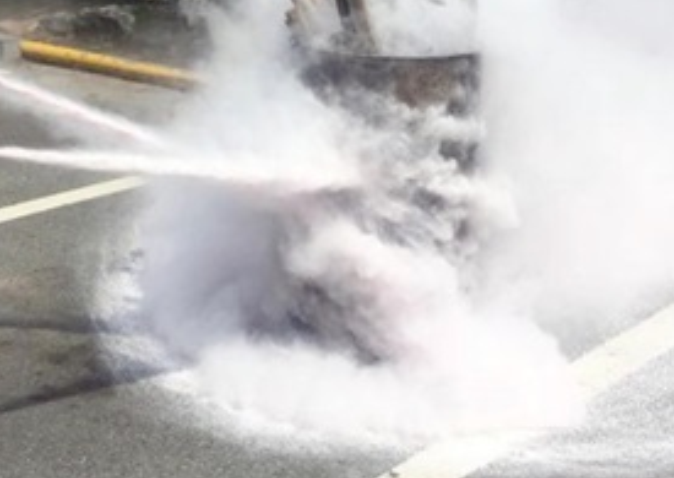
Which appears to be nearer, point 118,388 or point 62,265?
point 118,388

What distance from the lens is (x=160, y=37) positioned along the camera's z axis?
10.2 meters

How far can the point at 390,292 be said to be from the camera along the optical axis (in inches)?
158

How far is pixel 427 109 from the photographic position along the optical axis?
154 inches

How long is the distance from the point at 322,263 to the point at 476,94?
2.34 ft

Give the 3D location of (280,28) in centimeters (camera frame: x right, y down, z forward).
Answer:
(-19, -73, 447)

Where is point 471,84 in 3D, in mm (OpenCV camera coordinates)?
(414, -476, 4043)

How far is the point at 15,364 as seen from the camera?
13.9ft

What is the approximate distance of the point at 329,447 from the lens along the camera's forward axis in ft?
12.2

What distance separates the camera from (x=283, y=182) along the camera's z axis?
395 cm

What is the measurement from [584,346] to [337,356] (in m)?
0.91

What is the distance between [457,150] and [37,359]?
1527mm

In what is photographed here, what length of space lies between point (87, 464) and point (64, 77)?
19.7 feet

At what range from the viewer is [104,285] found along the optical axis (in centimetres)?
499

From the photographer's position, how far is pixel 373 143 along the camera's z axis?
3918mm

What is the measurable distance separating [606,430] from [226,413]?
43.5 inches

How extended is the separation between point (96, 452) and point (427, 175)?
1269 mm

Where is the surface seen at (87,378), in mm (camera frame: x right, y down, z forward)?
(-792, 442, 4139)

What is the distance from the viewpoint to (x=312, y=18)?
4.13m
